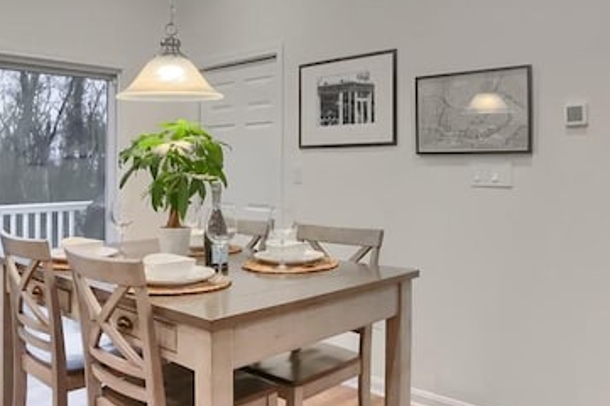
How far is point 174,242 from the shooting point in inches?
90.2

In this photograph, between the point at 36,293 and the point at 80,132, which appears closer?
the point at 36,293

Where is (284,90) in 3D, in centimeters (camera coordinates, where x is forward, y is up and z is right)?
(391, 73, -13)

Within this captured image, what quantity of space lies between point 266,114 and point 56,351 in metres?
2.34

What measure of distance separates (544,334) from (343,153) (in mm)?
1454

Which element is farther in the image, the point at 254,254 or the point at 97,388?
the point at 254,254

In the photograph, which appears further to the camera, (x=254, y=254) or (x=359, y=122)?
(x=359, y=122)

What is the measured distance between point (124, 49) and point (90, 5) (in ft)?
1.21

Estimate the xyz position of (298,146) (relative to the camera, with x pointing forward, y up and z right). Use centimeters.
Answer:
(386, 36, -4)

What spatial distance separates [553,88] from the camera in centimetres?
275

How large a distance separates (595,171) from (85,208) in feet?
10.6

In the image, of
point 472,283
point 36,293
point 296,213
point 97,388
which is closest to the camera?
point 97,388

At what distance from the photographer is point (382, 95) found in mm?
3376

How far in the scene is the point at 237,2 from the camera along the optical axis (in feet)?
13.7

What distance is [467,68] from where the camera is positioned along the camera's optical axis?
3.03 meters

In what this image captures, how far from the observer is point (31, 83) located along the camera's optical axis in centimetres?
398

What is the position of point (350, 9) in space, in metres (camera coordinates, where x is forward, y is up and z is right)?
(3.51, 1.13, 0.26)

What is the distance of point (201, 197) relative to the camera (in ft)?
7.69

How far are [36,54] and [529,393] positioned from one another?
3430mm

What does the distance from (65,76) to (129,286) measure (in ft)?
9.86

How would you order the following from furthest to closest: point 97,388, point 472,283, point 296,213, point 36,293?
point 296,213
point 472,283
point 36,293
point 97,388

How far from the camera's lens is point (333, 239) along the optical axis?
8.49 feet

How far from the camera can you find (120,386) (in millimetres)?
1810
